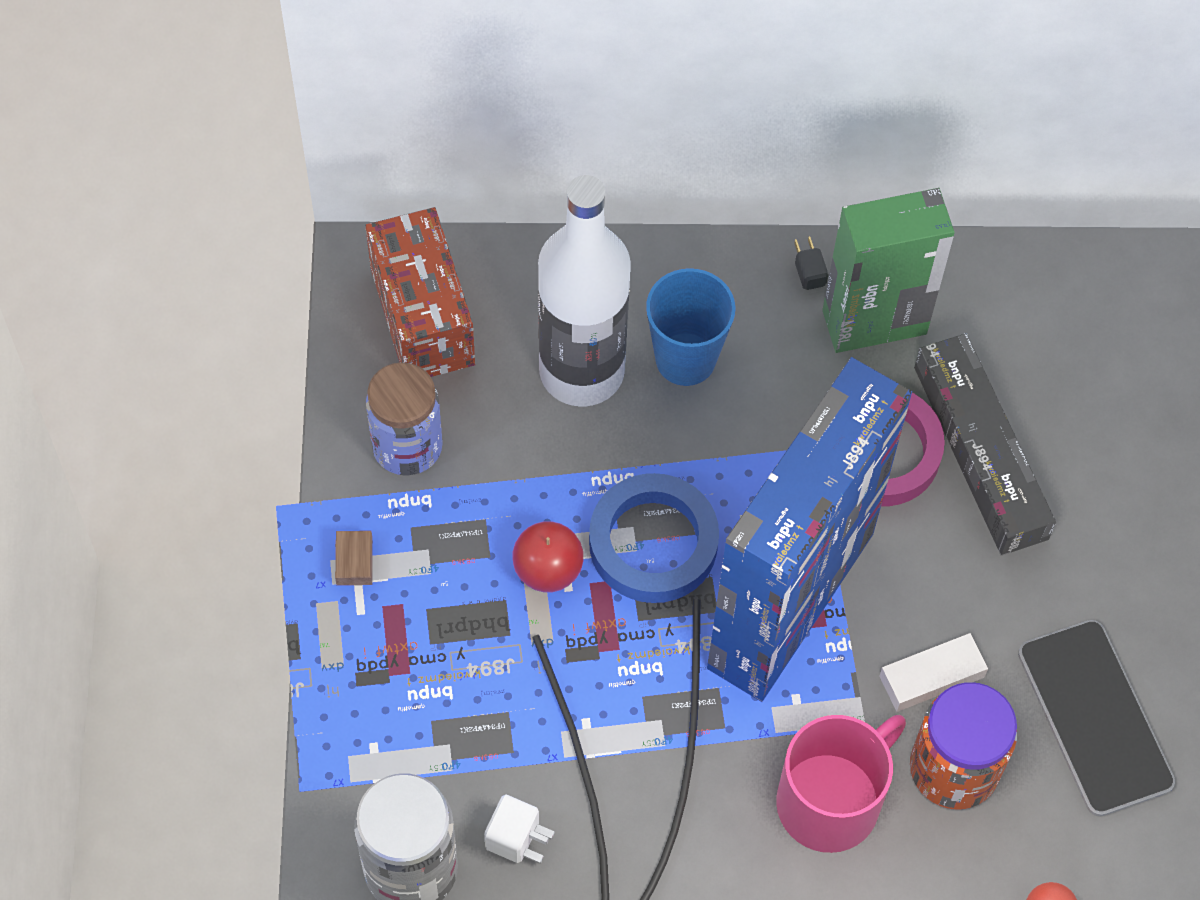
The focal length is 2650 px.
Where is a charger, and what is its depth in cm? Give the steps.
Pixel: (515, 830)
Edges: (491, 819), (546, 844)
Apparent size = √((546 - 491)² + (844 - 819)²) = 60 px
Actual size ≈ 5.0 cm
Distance = focal length · actual size / apparent size = 2650 · 5.0 / 60 = 220.8 cm
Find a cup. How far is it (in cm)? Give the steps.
Pixel: (689, 324)
Edges: (663, 376), (705, 271)
Apparent size = √((705 - 663)² + (376 - 271)²) = 113 px
Actual size ≈ 10.3 cm
Distance = focal length · actual size / apparent size = 2650 · 10.3 / 113 = 241.5 cm
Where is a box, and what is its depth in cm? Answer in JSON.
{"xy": [887, 269], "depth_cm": 223.3}
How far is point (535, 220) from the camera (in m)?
2.524
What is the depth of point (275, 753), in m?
3.044
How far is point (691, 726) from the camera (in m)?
2.195
